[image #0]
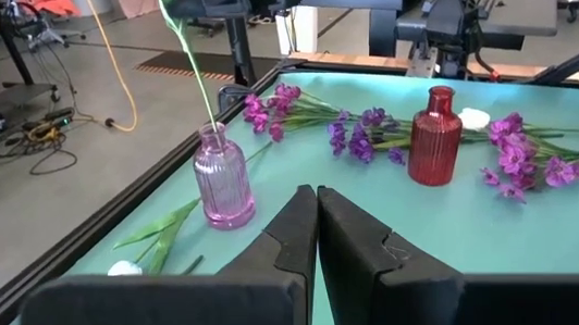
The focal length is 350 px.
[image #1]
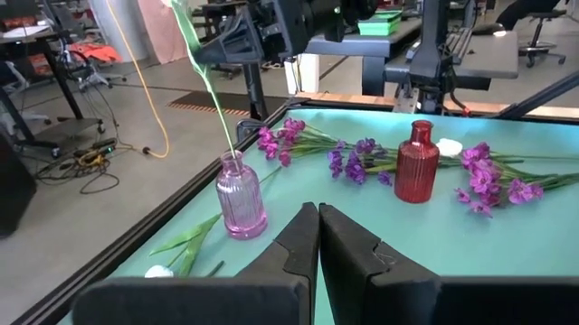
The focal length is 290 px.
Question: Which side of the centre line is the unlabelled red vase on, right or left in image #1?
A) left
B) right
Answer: B

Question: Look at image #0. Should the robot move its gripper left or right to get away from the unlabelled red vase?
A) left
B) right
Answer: A

